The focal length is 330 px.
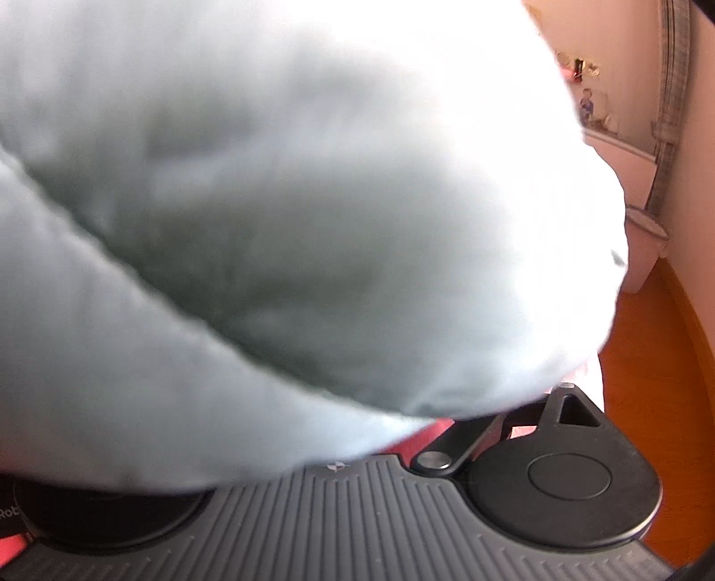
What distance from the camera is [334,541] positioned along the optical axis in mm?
39

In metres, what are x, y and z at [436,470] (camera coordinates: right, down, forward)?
(0.016, 0.034, 0.055)

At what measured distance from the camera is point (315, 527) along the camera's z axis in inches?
1.64

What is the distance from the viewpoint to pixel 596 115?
1.071 metres

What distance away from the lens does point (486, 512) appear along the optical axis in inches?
1.65

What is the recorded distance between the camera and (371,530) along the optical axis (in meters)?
0.041

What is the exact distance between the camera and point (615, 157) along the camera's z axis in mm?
894

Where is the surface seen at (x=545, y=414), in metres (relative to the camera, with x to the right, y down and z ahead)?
(0.049, 0.030, 0.068)

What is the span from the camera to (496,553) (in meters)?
0.033

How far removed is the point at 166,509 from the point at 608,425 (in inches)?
3.75

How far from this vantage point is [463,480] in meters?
0.053

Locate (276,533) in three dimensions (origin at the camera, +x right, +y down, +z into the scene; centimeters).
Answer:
(-1.2, 3.7, 4.0)

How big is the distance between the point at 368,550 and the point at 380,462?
2.3cm

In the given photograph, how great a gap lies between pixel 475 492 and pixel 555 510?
0.015 metres

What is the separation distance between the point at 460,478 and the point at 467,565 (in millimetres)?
23

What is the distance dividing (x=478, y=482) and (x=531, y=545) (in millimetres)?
17

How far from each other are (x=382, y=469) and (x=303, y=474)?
0.015 m

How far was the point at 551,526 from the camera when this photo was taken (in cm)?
3.5
